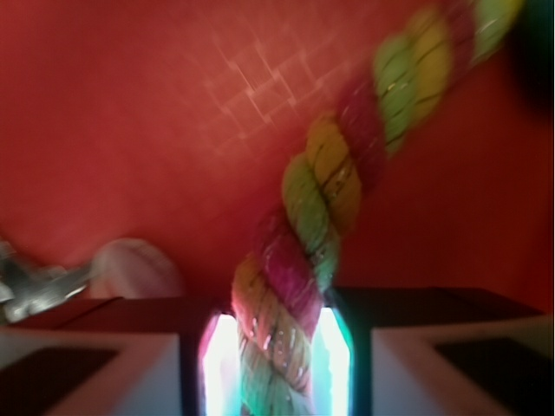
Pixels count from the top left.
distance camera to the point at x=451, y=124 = 8 centimetres
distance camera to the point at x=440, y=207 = 9 centimetres
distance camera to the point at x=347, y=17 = 8 centimetres
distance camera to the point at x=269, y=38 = 8 centimetres
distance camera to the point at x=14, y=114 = 9 centimetres
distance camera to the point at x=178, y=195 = 9 centimetres
